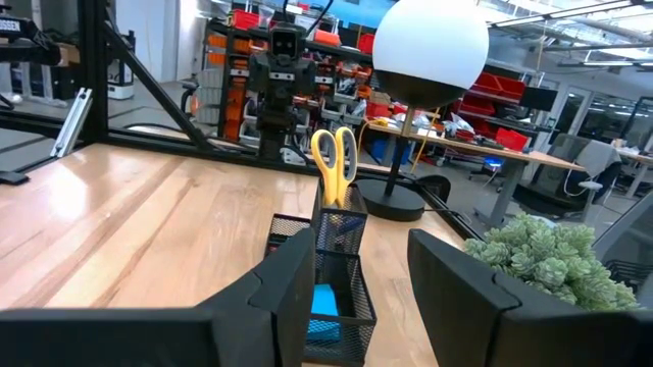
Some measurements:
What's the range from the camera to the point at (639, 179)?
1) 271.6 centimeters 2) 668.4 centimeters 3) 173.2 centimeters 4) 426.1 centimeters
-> 4
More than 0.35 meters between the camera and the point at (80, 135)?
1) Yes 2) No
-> 1
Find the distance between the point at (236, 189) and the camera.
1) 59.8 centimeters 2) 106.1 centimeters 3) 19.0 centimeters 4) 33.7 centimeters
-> 1
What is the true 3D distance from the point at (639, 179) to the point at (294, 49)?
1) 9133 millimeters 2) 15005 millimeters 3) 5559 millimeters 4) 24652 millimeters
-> 3
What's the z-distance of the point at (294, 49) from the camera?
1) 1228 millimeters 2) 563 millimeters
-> 2
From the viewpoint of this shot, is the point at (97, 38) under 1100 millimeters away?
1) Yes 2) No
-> 1
